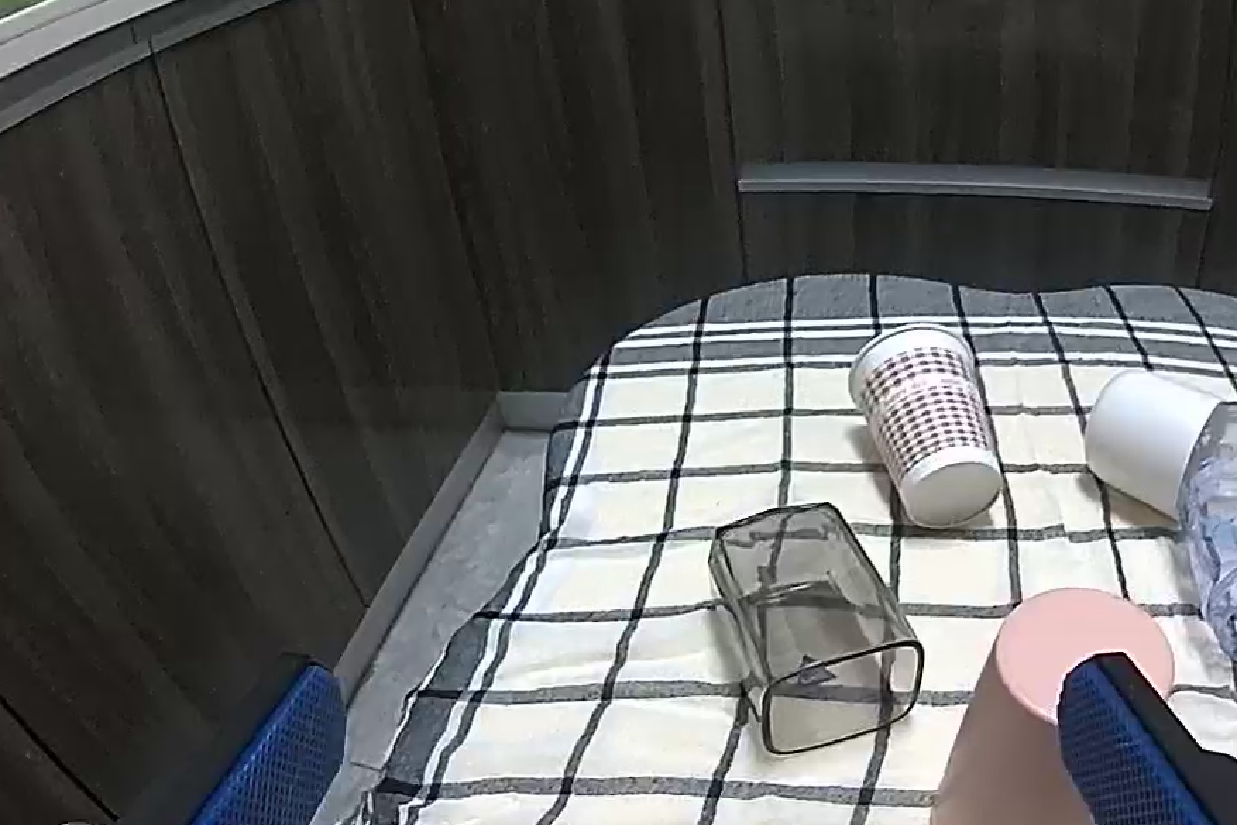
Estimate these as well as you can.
Prompt: camera to the dotted paper cup at (918,391) distance pls
Response: 0.441 metres

Prompt: Before the grasp: does the dotted paper cup at (918,391) fit within a 0.08 metres grip aperture?
Response: Yes

Prompt: From end to end, how long is the dotted paper cup at (918,391)?
Response: 0.111 metres

